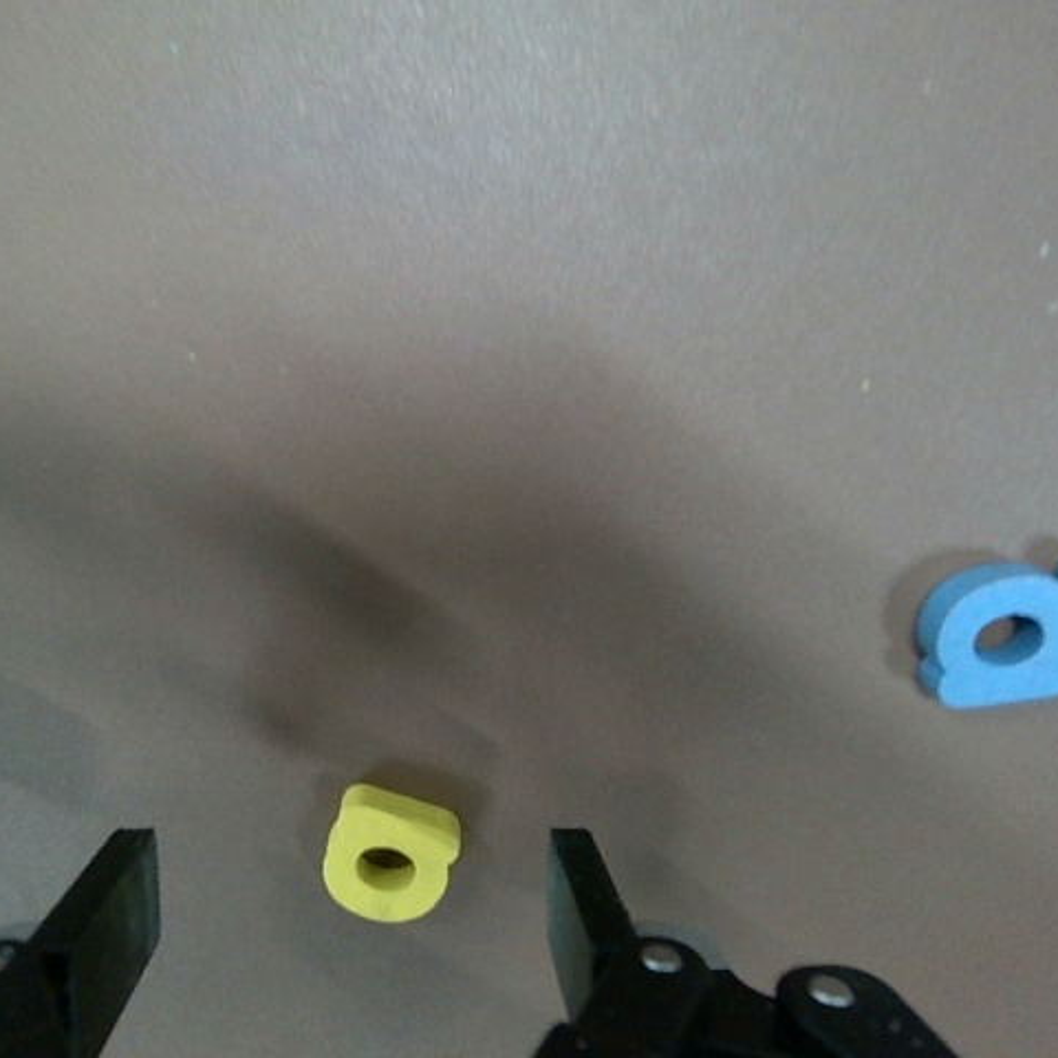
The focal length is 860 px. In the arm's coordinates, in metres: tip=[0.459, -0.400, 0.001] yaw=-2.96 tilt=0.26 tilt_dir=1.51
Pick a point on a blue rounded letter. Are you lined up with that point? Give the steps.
Blue rounded letter: pixel (1008, 635)
Spot straight below the gripper: (352, 860)
Gap right in the picture ≈ 0.116 m
Gap up in the picture ≈ 0.046 m
Picture right, in the arm's axes = (cos(yaw), sin(yaw)) = (cos(-2.96), sin(-2.96)) = (-0.984, -0.181)
Picture up, in the arm's axes = (-sin(yaw), cos(yaw)) = (0.181, -0.984)
Move = gap right × picture right + gap up × picture up = 0.116 × (-0.984, -0.181) + 0.046 × (0.181, -0.984) = (-0.106, -0.066) m
New position = tip + move = (0.459, -0.400) + (-0.106, -0.066) = (0.353, -0.466) m
Length of the move = √((-0.106)² + (-0.066)²) = 0.125 m
Lined up (within 0.02 m)? 0.125 ≥ 0.02, so no
